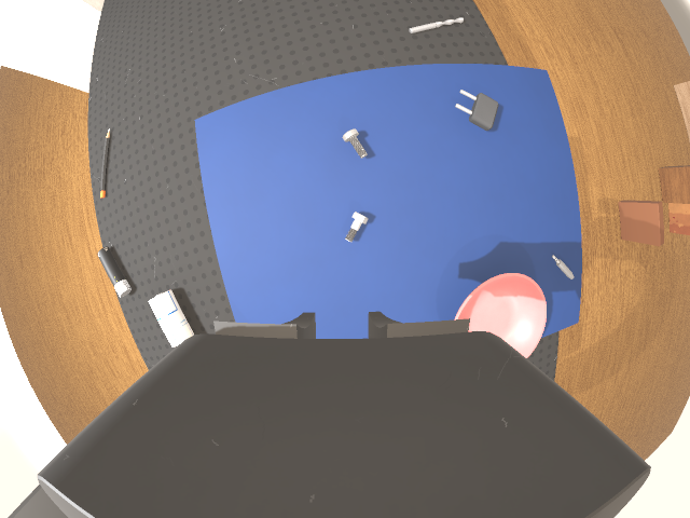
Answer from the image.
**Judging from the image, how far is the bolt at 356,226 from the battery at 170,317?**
9.0 inches

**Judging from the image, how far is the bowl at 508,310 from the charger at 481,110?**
8.5 inches

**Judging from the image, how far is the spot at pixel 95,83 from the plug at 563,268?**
28.5 inches

